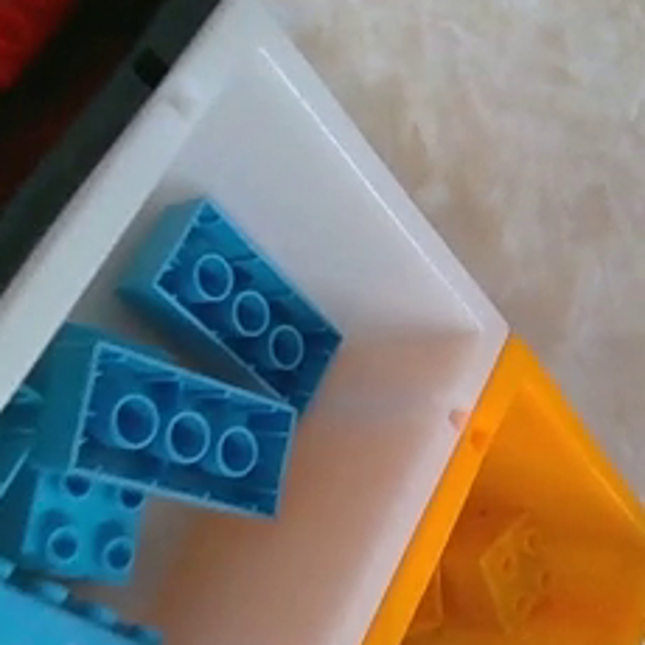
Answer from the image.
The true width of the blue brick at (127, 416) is 32 mm.
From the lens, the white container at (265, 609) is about 287 mm away.
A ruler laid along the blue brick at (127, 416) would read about 67 mm.
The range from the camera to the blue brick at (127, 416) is 272 mm.
